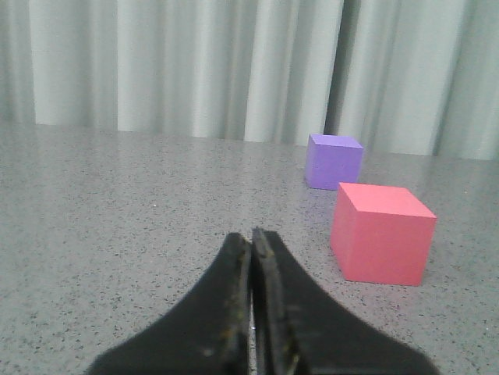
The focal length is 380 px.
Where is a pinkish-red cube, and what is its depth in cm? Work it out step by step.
Pixel: (383, 228)
Endpoints: (332, 229), (431, 239)
Apparent size = √((431 − 332)² + (239 − 229)²) = 100 px
True size ≈ 8.2 cm
Depth = focal length × true size / apparent size = 380 × 8.2 / 100 = 31.2 cm
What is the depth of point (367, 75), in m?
0.69
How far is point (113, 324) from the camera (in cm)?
23.6
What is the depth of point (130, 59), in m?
0.67
